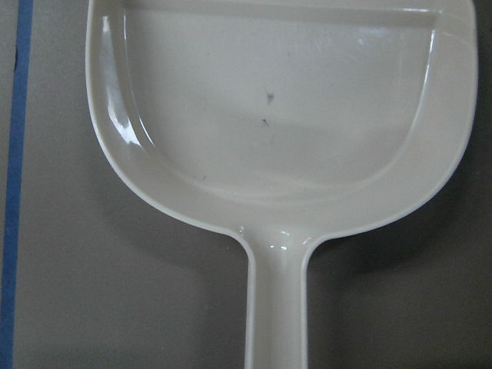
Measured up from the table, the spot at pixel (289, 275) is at 5 centimeters.
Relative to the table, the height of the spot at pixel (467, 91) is 2 centimeters.
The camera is 24 centimeters above the table.
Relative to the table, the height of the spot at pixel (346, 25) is 0 centimeters.
